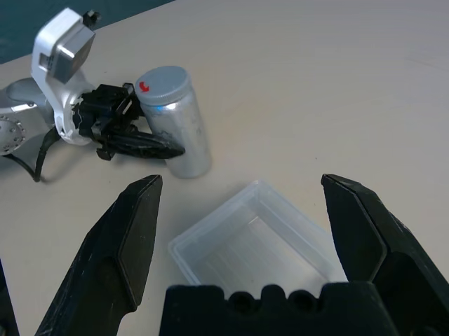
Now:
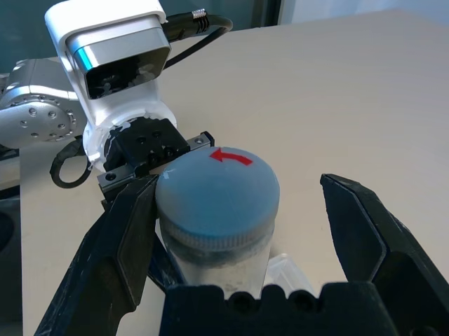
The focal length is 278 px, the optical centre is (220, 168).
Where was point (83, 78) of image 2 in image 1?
moved
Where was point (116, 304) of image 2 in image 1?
on the gripper
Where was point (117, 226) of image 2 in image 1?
on the gripper
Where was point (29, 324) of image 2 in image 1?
[20, 313]
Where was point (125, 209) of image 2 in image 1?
on the gripper
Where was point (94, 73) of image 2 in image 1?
moved
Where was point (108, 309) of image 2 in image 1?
on the gripper
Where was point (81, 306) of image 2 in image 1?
on the gripper
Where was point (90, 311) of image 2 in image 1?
on the gripper
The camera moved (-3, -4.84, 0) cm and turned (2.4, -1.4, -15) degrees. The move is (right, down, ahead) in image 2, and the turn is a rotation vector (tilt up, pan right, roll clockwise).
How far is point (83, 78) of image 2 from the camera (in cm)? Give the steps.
Same point in image 1: it moved, so can't triangulate
Depth ≈ 14.5 cm
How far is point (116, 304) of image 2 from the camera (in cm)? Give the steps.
Same point in image 1: it moves with the camera, so can't triangulate
Depth ≈ 7.7 cm
